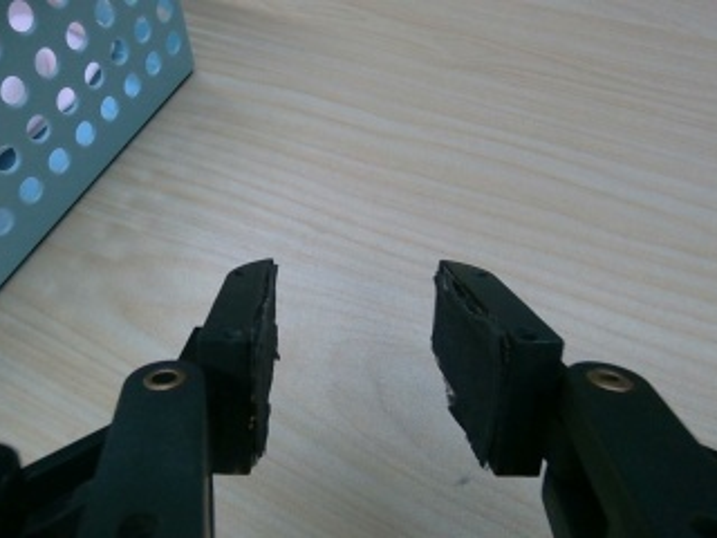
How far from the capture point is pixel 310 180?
7.75 inches

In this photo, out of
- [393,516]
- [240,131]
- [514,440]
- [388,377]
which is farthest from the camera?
[240,131]

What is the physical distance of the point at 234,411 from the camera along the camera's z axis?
0.07 m

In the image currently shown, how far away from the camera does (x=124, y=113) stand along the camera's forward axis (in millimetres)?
191

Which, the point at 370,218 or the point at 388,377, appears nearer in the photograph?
the point at 388,377

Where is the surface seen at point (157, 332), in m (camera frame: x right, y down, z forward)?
(-0.068, 0.022, 0.160)

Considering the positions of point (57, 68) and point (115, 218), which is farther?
point (115, 218)

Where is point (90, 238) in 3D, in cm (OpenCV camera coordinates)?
(-10.2, -1.2, 17.7)

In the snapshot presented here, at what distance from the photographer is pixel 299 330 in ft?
0.54

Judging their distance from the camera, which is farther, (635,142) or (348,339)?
(635,142)

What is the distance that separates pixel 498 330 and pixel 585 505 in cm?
2.5

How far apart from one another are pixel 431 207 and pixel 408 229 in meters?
0.01

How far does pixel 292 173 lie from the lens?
7.80 inches

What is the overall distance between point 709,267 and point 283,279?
15.2 centimetres

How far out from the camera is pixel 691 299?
0.583 ft

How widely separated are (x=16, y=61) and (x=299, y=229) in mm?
104

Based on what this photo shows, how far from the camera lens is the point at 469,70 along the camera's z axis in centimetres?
23.6

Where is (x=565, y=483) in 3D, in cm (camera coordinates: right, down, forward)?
(2.8, 3.0, 7.0)

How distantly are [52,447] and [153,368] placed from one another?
10.0 cm

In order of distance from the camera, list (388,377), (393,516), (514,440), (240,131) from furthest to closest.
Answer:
1. (240,131)
2. (388,377)
3. (393,516)
4. (514,440)

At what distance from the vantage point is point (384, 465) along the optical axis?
14.3cm

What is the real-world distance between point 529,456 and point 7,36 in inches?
6.60

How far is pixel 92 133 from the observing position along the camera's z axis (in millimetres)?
178
